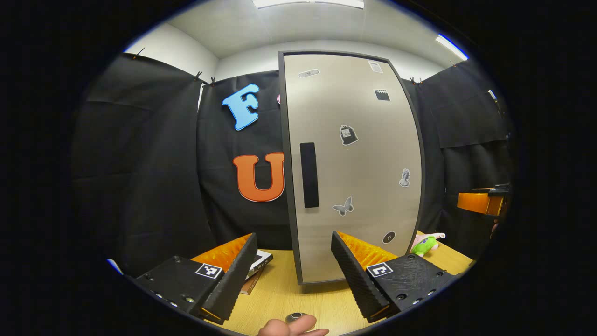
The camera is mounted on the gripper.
Estimate the distance that separates the point at x=312, y=255 and the butterfly near x=344, y=208. Use inches. Roughly is fine.
6 inches

Camera-to-point at x=230, y=234 range? Use inches. Roughly is fine.
31 inches

Estimate how far from the lens the butterfly near x=344, y=208 is. Use inches. Roughly is fine.
12 inches

The point at x=312, y=255 nearer to the lens than the point at x=244, y=140? Reply YES or NO.
YES

